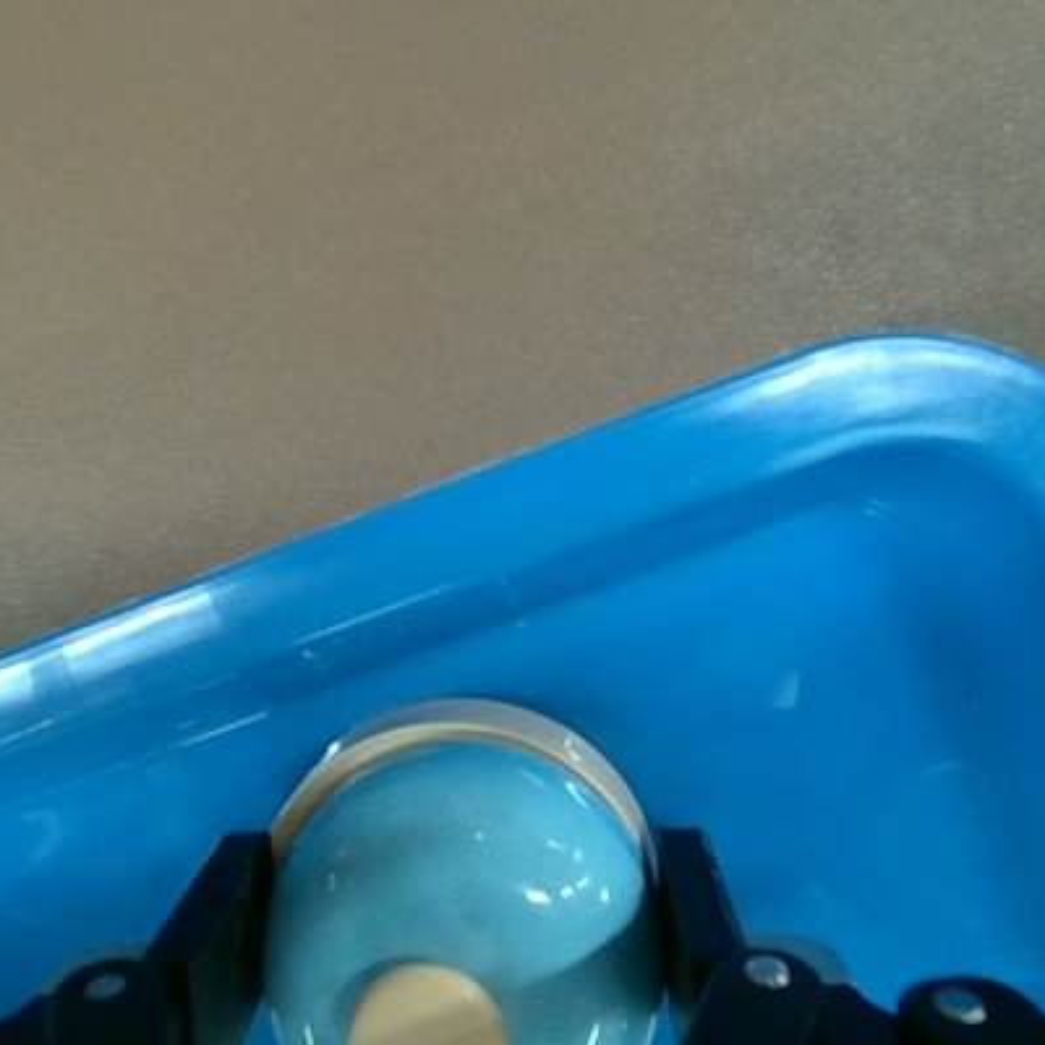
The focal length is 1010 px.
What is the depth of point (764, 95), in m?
0.158
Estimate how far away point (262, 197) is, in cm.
16.4
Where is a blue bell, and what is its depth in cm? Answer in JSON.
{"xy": [458, 907], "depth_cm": 12.8}
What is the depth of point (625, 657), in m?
0.162
